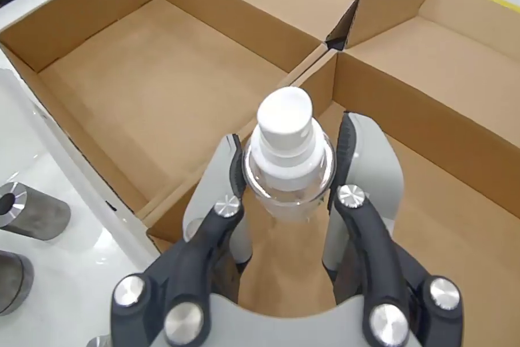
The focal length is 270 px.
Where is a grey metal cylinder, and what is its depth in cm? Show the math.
Pixel: (19, 209)
Edges: (21, 234), (33, 189)
Size in pixels = sqrt((33 - 21)**2 + (234 - 189)**2) = 47 px
True size ~ 3.8 cm
Depth = focal length * true size / size in pixels = 270 * 3.8 / 47 = 21.8 cm
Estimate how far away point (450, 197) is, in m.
0.239
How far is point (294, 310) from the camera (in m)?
0.202
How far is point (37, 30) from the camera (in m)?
0.318
